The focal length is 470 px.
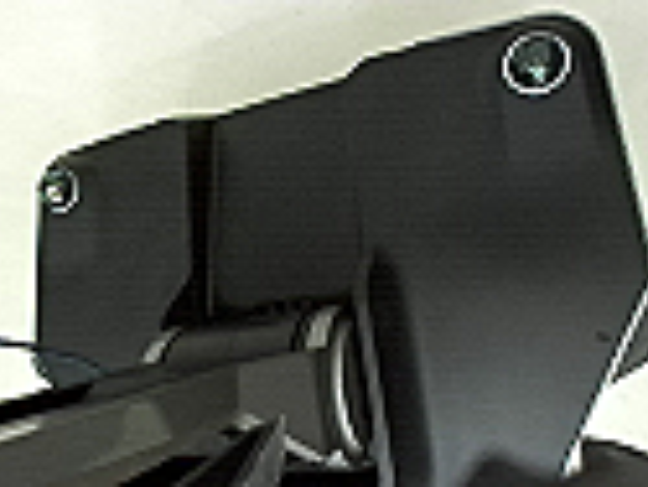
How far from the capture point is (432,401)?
1.249ft

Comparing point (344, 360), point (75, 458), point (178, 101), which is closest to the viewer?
point (75, 458)

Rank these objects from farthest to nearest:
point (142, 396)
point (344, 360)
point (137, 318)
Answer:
point (137, 318) → point (344, 360) → point (142, 396)

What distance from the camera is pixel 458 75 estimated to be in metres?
0.414

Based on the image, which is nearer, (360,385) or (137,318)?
(360,385)

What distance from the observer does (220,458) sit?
0.395 ft

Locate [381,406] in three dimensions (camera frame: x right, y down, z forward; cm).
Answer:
(4.6, 13.1, 37.0)

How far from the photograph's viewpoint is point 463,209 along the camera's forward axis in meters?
0.399

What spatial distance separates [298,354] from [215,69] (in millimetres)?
664

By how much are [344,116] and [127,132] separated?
0.858 feet

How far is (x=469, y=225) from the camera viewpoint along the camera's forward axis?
396 millimetres

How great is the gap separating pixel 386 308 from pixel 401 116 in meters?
0.177

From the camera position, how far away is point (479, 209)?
1.299ft

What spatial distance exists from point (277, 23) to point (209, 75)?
151 mm

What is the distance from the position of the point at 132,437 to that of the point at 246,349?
0.149 metres

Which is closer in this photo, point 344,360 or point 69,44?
point 344,360

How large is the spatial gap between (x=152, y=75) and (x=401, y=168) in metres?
0.656

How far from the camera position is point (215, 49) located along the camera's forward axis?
0.846 metres

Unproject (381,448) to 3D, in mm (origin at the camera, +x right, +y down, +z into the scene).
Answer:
(46, 163, 368)

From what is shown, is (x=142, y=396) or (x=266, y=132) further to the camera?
(x=266, y=132)

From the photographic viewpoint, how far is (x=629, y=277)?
353 mm

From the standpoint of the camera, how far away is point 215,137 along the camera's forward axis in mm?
563

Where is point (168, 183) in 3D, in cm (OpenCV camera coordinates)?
(-17.0, -6.6, 52.9)
